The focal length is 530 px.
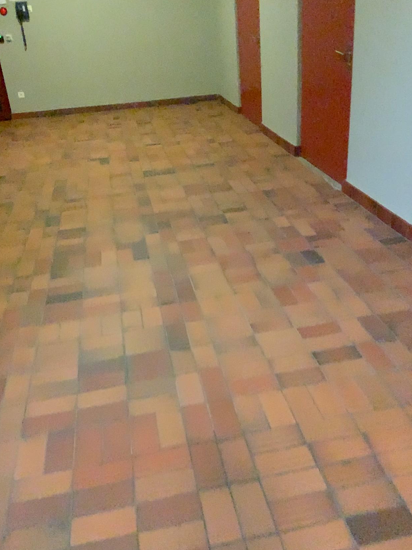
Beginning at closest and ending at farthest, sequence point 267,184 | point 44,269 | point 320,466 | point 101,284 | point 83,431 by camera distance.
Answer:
point 320,466 → point 83,431 → point 101,284 → point 44,269 → point 267,184

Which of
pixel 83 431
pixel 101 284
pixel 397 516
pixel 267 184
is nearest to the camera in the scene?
pixel 397 516

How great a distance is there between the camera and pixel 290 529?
156cm

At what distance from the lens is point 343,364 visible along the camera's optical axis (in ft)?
7.36

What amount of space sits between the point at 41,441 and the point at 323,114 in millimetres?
3530

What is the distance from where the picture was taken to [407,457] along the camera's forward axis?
178cm

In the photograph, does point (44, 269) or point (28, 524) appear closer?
point (28, 524)

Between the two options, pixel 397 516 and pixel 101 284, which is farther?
pixel 101 284

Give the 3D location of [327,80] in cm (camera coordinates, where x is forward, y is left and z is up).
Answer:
(423, -98, 157)

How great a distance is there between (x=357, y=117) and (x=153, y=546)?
318 centimetres

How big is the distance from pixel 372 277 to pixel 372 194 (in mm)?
1037

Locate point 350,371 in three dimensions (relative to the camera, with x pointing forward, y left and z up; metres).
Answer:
(2.19, -0.60, -0.40)

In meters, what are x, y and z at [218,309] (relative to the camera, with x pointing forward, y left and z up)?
(2.72, -0.06, -0.18)

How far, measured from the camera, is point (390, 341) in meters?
2.36

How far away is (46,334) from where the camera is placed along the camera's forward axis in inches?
103

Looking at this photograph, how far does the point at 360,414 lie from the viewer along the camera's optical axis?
6.45 ft

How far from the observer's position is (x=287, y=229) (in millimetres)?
3590

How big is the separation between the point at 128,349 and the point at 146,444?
619 millimetres

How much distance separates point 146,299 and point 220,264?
1.84ft

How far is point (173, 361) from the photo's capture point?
234 cm

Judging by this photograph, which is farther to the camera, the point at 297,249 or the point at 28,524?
the point at 297,249

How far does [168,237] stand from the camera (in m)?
3.60

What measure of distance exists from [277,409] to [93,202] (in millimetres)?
2856
